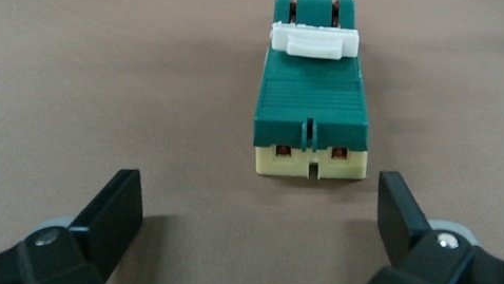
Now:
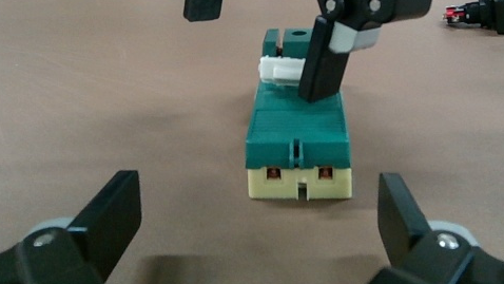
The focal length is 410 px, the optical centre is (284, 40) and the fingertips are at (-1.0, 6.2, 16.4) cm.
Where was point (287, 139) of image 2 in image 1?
[300, 118]
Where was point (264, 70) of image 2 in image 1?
[276, 39]
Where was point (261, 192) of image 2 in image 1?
[269, 169]
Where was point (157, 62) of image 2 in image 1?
[161, 9]
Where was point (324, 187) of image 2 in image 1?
[336, 167]
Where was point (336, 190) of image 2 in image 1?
[350, 171]
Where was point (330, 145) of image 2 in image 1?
[347, 126]
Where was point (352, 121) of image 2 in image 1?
[368, 89]
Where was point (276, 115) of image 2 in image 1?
[288, 87]
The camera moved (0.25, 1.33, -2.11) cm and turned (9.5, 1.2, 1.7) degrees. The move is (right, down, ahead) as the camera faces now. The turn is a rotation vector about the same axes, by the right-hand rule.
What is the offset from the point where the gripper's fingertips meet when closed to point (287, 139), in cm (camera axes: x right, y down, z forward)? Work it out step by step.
In image 1: (300, 118)
Lens distortion: small
Corrected for the turn = (300, 118) rotated by (-9.5, -1.2, -1.7) degrees = (295, 191)
Parallax in y = 191 - 139 = 52 px
Pixels from centre = 191 - 40 = 151 px
Depth = (focal length · move down - pixels from centre · move ahead) / parallax = (410 · 1.33 - 151 · (-2.11)) / 52 = (545.3 - (-318.61)) / 52 = 863.91 / 52 = 16.6 cm
Right of the camera = (x - centre x) · depth / focal length = (287 - 284) · 16.6 / 410 = 0.1 cm
Down from the camera = (y - centre y) · depth / focal length = (139 - 40) · 16.6 / 410 = 4.0 cm
From the fingertips = (right, down, depth) - fingertips = (0.1, 4.0, 16.6) - (-1.0, 6.2, 16.4) = (1.1, -2.2, 0.2) cm
Would closing now pinch that exact spot? no
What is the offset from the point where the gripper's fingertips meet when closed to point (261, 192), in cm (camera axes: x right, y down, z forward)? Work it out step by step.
In image 1: (269, 169)
Lens distortion: small
Corrected for the turn = (269, 169) rotated by (-9.5, -1.2, -1.7) degrees = (264, 249)
Parallax in y = 249 - 192 = 57 px
Pixels from centre = 249 - 40 = 209 px
Depth = (focal length · move down - pixels from centre · move ahead) / parallax = (410 · 1.33 - 209 · (-2.11)) / 57 = (545.3 - (-440.99)) / 57 = 986.29 / 57 = 17.3 cm
Right of the camera = (x - centre x) · depth / focal length = (261 - 284) · 17.3 / 410 = -1.0 cm
Down from the camera = (y - centre y) · depth / focal length = (192 - 40) · 17.3 / 410 = 6.4 cm
From the fingertips = (right, down, depth) - fingertips = (-1.0, 6.4, 17.3) - (-1.0, 6.2, 16.4) = (0.0, 0.2, 0.9) cm
Would closing now pinch that exact spot? maybe
